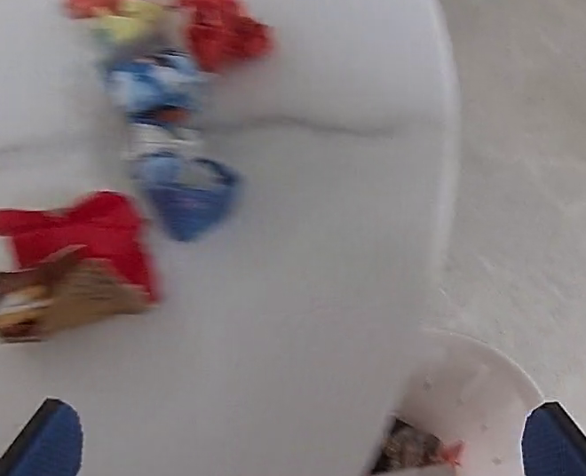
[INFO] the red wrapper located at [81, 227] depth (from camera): 0.249m
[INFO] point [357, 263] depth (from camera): 0.264m
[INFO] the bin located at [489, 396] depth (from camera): 0.500m
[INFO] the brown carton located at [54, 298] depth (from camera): 0.215m
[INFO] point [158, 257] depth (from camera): 0.272m
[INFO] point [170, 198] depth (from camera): 0.264m
